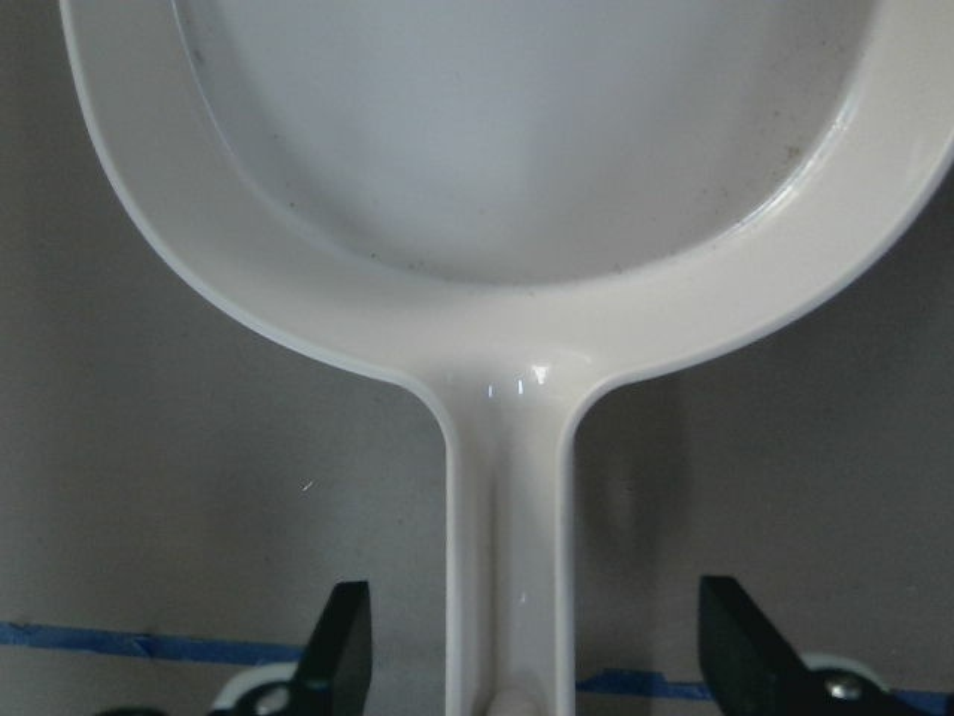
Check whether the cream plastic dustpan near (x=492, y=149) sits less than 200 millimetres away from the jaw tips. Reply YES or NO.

YES

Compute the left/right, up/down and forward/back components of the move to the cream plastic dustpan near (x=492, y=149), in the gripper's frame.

8 millimetres left, then 114 millimetres up, then 63 millimetres forward

